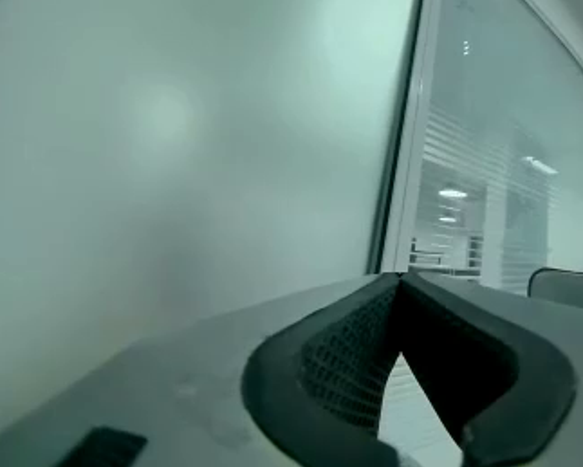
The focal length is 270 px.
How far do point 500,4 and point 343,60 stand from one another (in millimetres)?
786

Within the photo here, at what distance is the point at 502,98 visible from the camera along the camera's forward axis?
22.31 inches

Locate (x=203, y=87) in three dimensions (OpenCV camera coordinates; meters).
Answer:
(-0.156, -0.222, 0.414)

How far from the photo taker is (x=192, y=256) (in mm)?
443

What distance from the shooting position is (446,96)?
512 millimetres

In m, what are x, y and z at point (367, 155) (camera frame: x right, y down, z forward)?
(0.140, -0.144, 0.493)

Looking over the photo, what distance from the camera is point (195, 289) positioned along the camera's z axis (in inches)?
17.69

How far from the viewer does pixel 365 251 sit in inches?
20.14

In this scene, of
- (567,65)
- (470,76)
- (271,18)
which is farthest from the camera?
(567,65)

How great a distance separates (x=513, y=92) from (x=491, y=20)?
0.275 meters

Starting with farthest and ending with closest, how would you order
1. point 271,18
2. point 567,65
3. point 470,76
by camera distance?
point 567,65
point 470,76
point 271,18

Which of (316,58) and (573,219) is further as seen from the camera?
(573,219)

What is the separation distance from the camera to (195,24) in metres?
0.393

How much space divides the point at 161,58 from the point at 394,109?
449 millimetres

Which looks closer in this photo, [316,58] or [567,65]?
[316,58]

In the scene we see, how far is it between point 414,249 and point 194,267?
39.3cm

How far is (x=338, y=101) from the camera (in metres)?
0.468

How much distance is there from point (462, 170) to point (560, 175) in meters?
0.599

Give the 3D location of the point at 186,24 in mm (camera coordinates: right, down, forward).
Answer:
(-207, -329, 390)

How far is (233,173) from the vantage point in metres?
0.443

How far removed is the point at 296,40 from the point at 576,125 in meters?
1.312

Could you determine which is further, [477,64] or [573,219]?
[573,219]

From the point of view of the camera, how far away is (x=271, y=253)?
47.1cm
